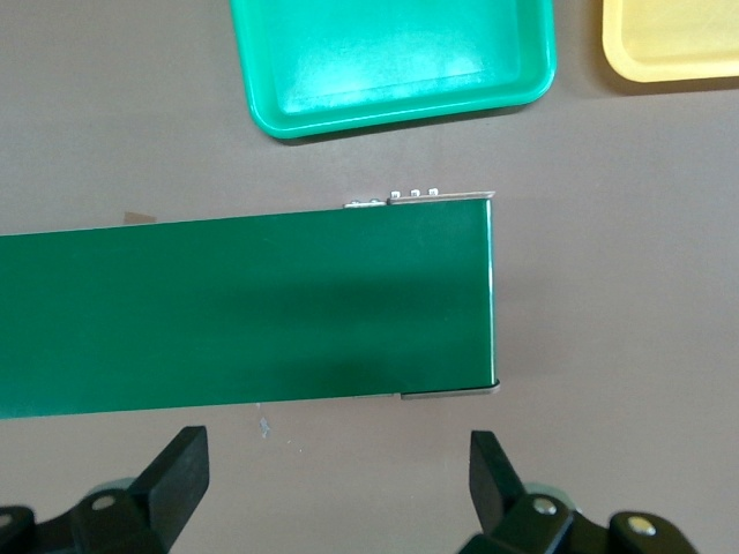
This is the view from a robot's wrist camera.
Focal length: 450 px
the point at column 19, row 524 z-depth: 0.098 m
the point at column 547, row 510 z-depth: 0.102 m
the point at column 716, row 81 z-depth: 0.380 m
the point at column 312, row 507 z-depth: 0.457 m
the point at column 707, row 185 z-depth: 0.398 m
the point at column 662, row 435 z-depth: 0.442 m
